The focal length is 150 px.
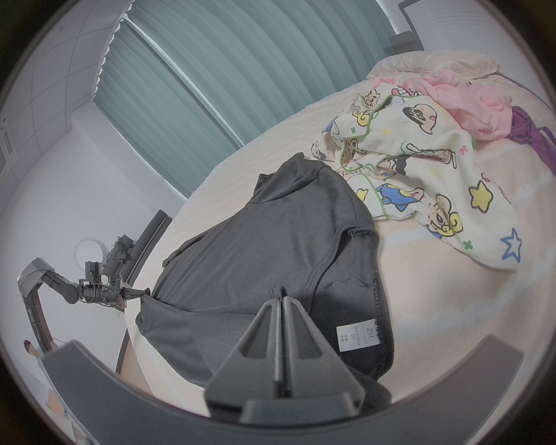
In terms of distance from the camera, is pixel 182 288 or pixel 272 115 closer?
pixel 182 288

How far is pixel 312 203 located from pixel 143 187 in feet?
9.06

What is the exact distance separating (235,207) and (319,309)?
0.33m

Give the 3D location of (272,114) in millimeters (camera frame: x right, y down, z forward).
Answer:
(-52, -1032, 1244)

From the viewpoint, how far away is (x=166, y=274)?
37.0cm

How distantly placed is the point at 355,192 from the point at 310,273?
11.0cm

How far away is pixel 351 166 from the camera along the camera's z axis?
0.21m

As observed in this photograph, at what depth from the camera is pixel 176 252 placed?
0.42 m

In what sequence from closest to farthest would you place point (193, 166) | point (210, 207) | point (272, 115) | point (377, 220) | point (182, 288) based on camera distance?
point (377, 220)
point (182, 288)
point (210, 207)
point (272, 115)
point (193, 166)

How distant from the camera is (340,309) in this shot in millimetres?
110

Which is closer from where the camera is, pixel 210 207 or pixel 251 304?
pixel 251 304

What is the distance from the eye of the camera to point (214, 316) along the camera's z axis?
0.17 m

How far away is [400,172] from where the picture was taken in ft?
0.39

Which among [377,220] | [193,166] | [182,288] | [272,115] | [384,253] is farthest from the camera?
[193,166]

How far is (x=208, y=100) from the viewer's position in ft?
3.88

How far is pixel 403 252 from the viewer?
10.7cm

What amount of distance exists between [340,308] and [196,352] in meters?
0.19

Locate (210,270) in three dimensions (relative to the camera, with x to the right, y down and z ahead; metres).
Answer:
(-0.126, 0.088, 0.258)

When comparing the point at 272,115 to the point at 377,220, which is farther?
the point at 272,115

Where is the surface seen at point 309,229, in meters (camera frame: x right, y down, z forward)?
(0.039, 0.009, 0.183)

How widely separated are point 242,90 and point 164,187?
195.1cm

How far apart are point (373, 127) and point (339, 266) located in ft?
0.51

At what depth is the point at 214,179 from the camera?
94.7cm
